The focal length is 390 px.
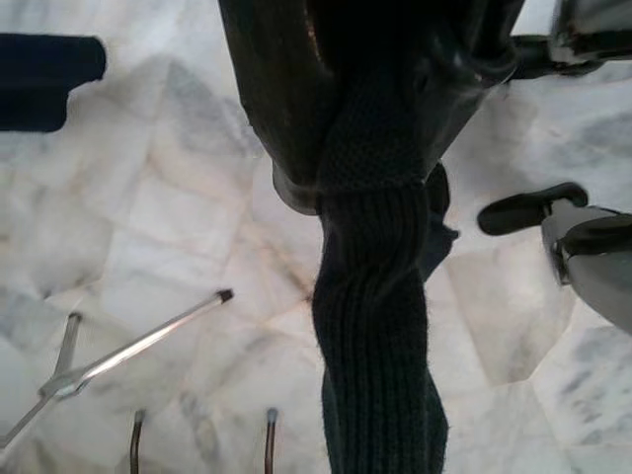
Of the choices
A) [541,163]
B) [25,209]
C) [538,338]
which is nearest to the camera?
[541,163]

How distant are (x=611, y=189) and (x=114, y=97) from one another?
1.00 m

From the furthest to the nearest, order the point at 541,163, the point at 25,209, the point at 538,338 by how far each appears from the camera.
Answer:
the point at 25,209 > the point at 538,338 > the point at 541,163

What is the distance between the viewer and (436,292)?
2.722 ft

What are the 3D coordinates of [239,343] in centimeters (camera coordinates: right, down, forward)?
(-19.0, 24.6, 96.2)

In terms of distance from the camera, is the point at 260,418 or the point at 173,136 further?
the point at 260,418

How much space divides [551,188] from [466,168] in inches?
6.16

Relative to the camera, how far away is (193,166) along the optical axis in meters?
0.84

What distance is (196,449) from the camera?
1.10 meters

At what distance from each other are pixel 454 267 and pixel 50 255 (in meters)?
0.96

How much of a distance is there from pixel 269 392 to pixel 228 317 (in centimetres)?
22.8

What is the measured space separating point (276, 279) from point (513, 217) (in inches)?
19.77

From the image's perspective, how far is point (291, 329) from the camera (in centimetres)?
92.8

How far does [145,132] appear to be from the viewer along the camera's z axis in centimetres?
84.3

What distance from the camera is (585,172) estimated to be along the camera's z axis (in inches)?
27.71

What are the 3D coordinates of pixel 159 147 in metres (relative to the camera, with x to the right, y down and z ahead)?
(-0.340, -0.205, 0.846)

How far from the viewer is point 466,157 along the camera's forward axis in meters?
0.73

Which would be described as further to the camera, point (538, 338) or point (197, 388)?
point (197, 388)

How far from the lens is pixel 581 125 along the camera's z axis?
683mm

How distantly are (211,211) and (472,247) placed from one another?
55.3 centimetres

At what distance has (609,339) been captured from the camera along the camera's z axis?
807mm

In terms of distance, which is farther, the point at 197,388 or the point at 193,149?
the point at 197,388

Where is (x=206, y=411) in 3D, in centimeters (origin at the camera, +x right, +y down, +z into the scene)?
(-29.4, 45.0, 104.5)
